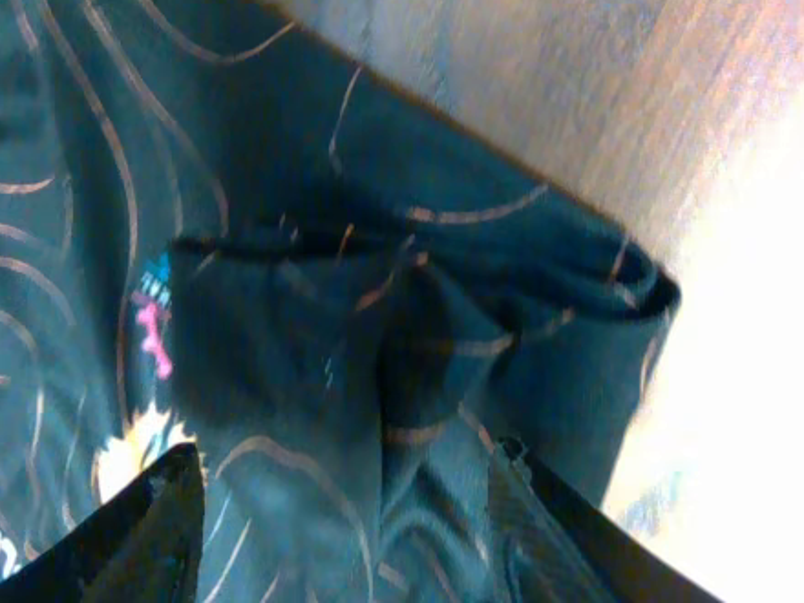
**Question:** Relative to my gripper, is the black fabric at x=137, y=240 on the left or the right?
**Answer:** left

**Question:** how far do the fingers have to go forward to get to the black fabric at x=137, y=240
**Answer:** approx. 58 millimeters

